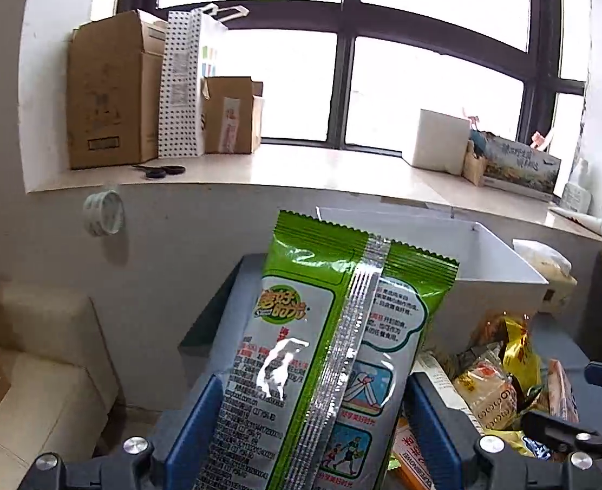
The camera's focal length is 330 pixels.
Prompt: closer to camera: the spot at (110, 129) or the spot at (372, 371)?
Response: the spot at (372, 371)

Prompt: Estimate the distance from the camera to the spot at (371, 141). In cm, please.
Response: 110 cm

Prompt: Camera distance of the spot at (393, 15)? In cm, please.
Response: 88 cm

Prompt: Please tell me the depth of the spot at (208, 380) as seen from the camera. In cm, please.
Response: 10 cm

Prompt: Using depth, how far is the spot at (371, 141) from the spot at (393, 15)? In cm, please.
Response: 46 cm

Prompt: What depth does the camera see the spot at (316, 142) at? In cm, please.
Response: 109 cm

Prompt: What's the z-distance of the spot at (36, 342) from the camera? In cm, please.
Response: 61 cm

